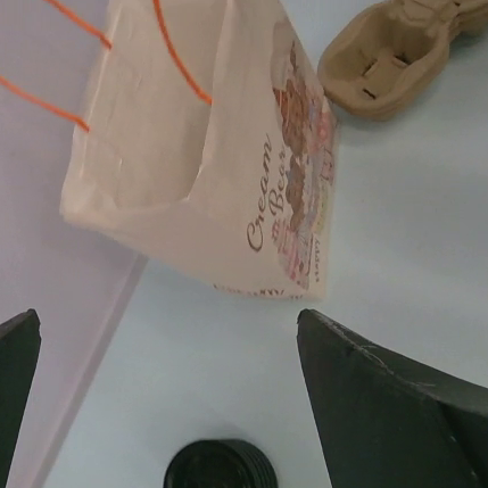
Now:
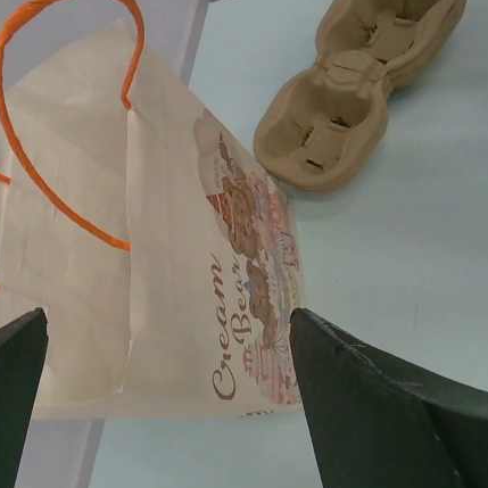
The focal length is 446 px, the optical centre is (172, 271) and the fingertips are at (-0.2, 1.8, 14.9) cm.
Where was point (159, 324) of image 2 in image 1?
[221, 165]
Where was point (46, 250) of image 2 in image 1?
[128, 113]
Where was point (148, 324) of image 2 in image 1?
[213, 161]
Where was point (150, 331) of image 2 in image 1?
[214, 167]
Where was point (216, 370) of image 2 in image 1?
[251, 223]
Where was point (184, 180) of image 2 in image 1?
[259, 67]
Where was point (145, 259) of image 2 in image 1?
[220, 114]
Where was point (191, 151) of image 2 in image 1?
[268, 46]
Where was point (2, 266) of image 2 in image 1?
[95, 116]
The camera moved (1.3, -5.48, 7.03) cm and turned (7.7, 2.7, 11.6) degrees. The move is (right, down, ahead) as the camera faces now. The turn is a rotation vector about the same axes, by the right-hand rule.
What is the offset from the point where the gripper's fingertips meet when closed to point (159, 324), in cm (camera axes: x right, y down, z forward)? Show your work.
Match in image 1: (221, 165)
Lens distortion: small
Corrected for the turn = (221, 165) rotated by (-7.7, -2.7, -11.6) degrees = (183, 221)
Shift in y = 221 − 324 = -103 px
Pixels from centre = 221 − 271 = -50 px
Depth = (focal length × move down − pixels from centre × move ahead) / shift = (446 × (-5.48) − (-50) × 7.03) / (-103) = (-2444.08 − (-351.5)) / (-103) = -2092.58 / (-103) = 20.3 cm
Right of the camera = (x − centre x) × depth / focal length = (159 − 172) × 20.3 / 446 = -0.6 cm
Down from the camera = (y − centre y) × depth / focal length = (324 − 271) × 20.3 / 446 = 2.4 cm
From the fingertips = (right, down, depth) − fingertips = (-0.6, 2.4, 20.3) − (-0.2, 1.8, 14.9) = (-0.4, 0.6, 5.4) cm
Between the fingers? no
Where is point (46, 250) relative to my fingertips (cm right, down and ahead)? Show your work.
Match in image 1: (128, 113)
Lens distortion: small
Corrected for the turn = (128, 113) rotated by (-7.7, -2.7, -11.6) degrees = (85, 190)
Shift in y = 190 − 250 = -60 px
Pixels from centre = 190 − 271 = -81 px
Depth = (focal length × move down − pixels from centre × move ahead) / shift = (446 × (-5.48) − (-81) × 7.03) / (-60) = (-2444.08 − (-569.43)) / (-60) = -1874.65 / (-60) = 31.2 cm
Right of the camera = (x − centre x) × depth / focal length = (46 − 172) × 31.2 / 446 = -8.8 cm
Down from the camera = (y − centre y) × depth / focal length = (250 − 271) × 31.2 / 446 = -1.5 cm
From the fingertips = (right, down, depth) − fingertips = (-8.8, -1.5, 31.2) − (-0.2, 1.8, 14.9) = (-8.6, -3.3, 16.3) cm
Between the fingers? no
